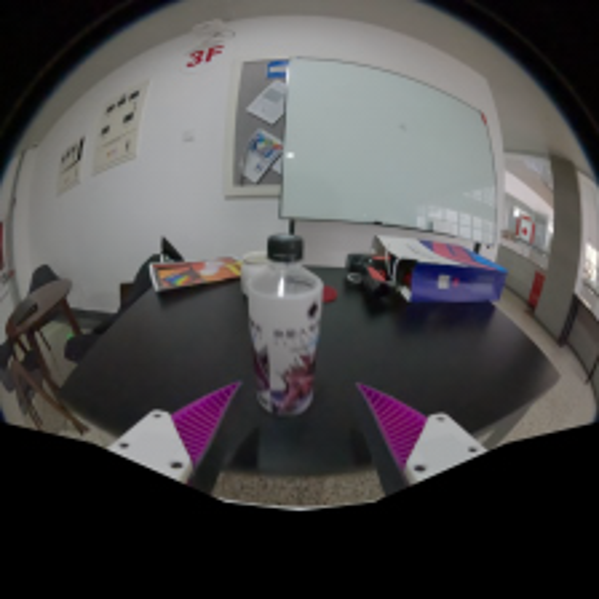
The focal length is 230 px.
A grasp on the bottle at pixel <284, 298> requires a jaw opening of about six centimetres.
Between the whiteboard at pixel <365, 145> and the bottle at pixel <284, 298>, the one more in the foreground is the bottle.
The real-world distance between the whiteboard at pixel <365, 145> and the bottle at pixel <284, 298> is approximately ninety-seven centimetres.
